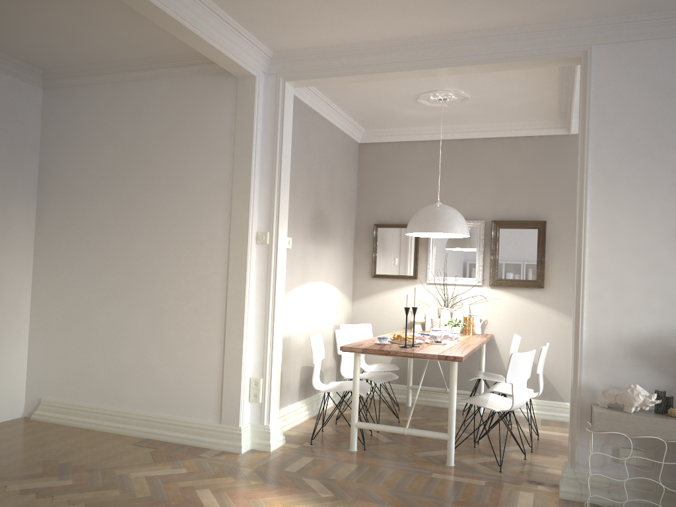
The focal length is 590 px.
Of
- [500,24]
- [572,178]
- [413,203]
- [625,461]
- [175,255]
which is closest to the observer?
[625,461]

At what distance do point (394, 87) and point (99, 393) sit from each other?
3335mm

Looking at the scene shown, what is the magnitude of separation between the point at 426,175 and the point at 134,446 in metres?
3.70

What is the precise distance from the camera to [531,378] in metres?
5.53

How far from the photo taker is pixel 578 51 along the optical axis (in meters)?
3.49

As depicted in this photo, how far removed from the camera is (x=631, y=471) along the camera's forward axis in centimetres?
331

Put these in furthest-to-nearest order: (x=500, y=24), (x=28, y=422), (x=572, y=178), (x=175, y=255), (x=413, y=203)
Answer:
(x=413, y=203), (x=572, y=178), (x=28, y=422), (x=175, y=255), (x=500, y=24)

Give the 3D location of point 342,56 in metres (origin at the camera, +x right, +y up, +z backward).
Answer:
(0.03, 1.40, -3.98)

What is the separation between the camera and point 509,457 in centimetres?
416

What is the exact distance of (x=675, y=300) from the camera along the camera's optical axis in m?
3.27

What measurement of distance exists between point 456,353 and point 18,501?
8.87 feet

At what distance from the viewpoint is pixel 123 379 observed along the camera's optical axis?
4.40 m

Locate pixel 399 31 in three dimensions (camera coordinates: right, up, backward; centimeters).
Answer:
(39, 145, -367)

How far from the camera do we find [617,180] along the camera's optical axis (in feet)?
11.1

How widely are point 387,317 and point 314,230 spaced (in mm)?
1417

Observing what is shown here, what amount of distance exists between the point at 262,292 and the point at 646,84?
9.00ft

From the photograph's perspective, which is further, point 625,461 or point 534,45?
point 534,45

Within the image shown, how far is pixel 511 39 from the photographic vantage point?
360 centimetres

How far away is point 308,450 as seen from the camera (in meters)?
4.13

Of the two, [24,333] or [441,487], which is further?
[24,333]

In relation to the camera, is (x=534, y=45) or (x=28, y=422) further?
(x=28, y=422)

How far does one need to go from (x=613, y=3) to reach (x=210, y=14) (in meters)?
2.27

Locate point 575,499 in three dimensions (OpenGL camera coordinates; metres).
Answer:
(1.36, -1.36, -3.37)
